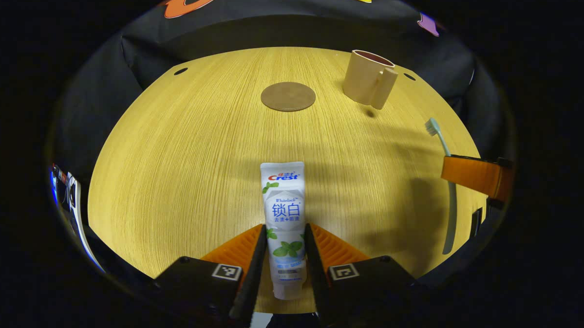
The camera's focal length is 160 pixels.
1. camera distance: the surface at (241,51) less than the surface at (288,161)? Return a boolean.
False
2. In three-dimensional space, how far apart are the surface at (189,198) and the surface at (288,161)? (Unit: inches)
4.6 in
3. What distance is the surface at (267,174) from the camera at? (Unit: inches)
5.2 in
4. Guess how far the surface at (189,198) is from the lens. (Unit: inches)
5.3 in
